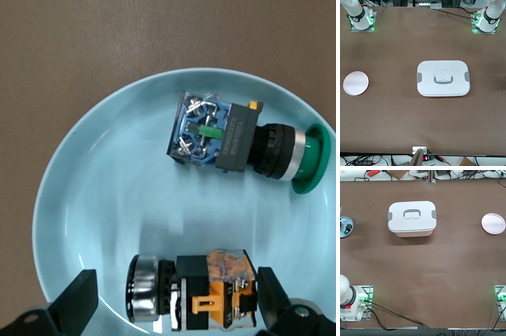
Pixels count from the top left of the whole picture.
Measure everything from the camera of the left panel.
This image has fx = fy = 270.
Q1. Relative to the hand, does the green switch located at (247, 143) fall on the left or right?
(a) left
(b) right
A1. b

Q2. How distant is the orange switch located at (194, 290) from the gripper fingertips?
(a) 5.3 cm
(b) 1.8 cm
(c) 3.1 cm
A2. c

